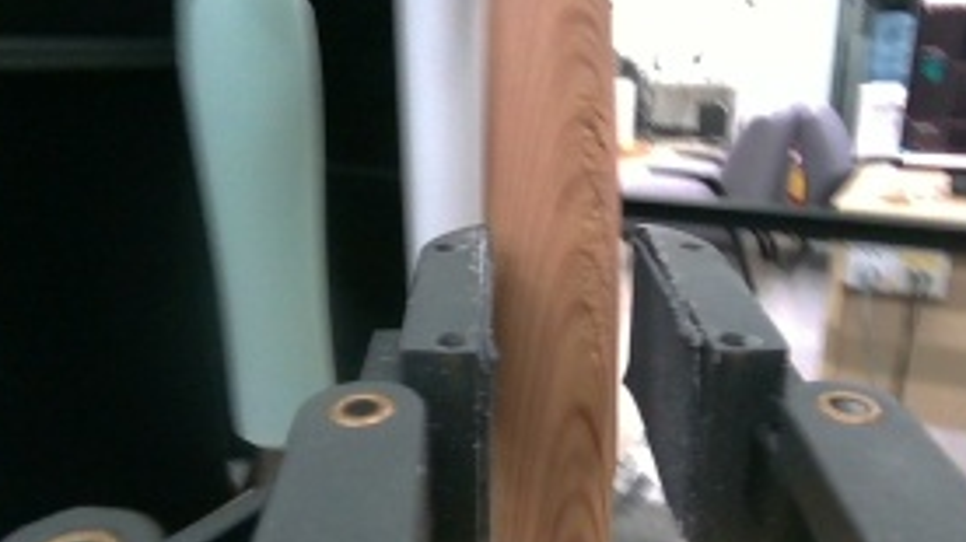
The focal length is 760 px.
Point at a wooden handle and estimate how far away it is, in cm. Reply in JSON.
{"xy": [551, 201], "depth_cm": 9.8}
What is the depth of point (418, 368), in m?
0.076
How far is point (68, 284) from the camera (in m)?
1.147
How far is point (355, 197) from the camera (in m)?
1.455
